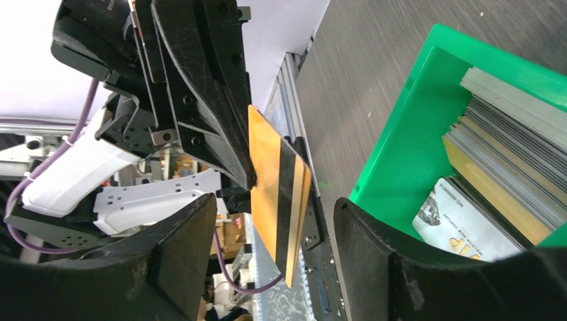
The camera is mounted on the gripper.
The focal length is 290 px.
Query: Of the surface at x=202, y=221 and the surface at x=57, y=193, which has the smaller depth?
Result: Out of the surface at x=202, y=221 and the surface at x=57, y=193, closest to the camera is the surface at x=202, y=221.
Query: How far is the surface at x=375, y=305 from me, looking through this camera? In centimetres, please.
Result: From the viewpoint of this photo, the surface at x=375, y=305 is 8.0 cm away.
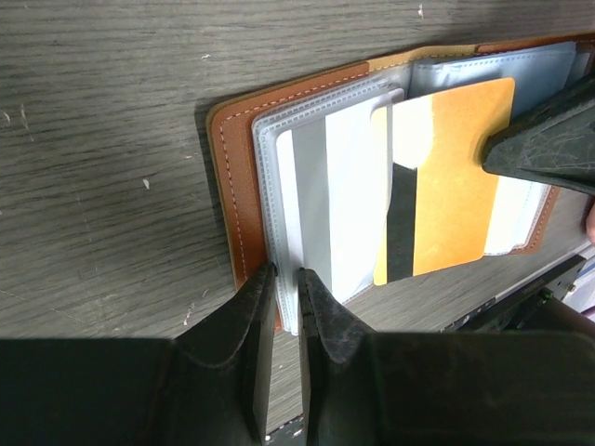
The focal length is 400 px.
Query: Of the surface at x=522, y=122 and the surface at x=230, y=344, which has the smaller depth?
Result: Out of the surface at x=522, y=122 and the surface at x=230, y=344, closest to the camera is the surface at x=230, y=344.
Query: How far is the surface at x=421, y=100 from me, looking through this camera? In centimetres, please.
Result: From the viewpoint of this photo, the surface at x=421, y=100 is 13.8 cm away.
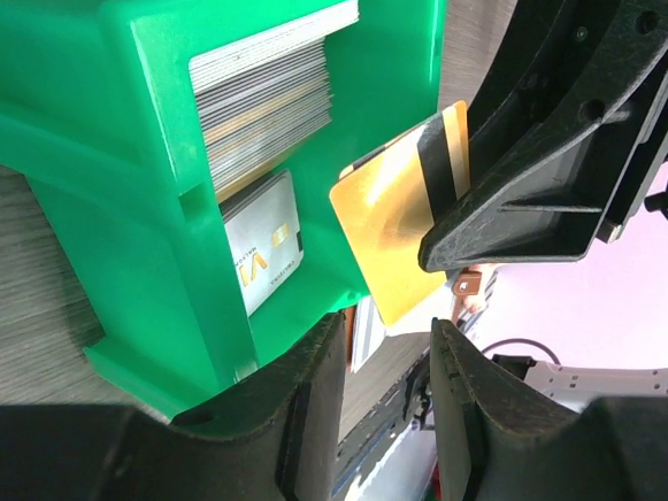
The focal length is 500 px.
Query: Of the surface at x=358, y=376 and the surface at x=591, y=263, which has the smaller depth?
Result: Out of the surface at x=358, y=376 and the surface at x=591, y=263, closest to the camera is the surface at x=358, y=376.
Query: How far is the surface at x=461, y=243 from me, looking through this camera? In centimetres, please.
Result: From the viewpoint of this photo, the surface at x=461, y=243 is 17.3 cm away.
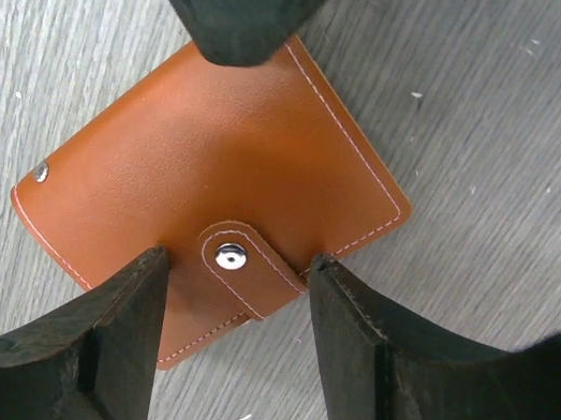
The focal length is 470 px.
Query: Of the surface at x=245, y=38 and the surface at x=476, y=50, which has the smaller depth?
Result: Out of the surface at x=245, y=38 and the surface at x=476, y=50, closest to the camera is the surface at x=245, y=38.
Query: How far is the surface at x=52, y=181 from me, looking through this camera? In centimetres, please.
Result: From the viewpoint of this photo, the surface at x=52, y=181 is 13.8 cm away.
